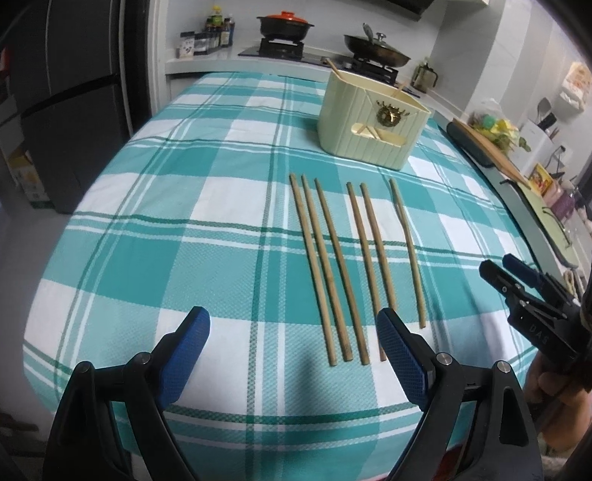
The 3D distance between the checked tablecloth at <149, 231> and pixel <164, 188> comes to 67 mm.
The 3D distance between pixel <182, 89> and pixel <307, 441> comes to 954 mm.
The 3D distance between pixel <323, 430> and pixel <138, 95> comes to 956 mm.
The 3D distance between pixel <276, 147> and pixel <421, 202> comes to 242 mm.
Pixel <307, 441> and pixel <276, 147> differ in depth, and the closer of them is pixel <307, 441>.
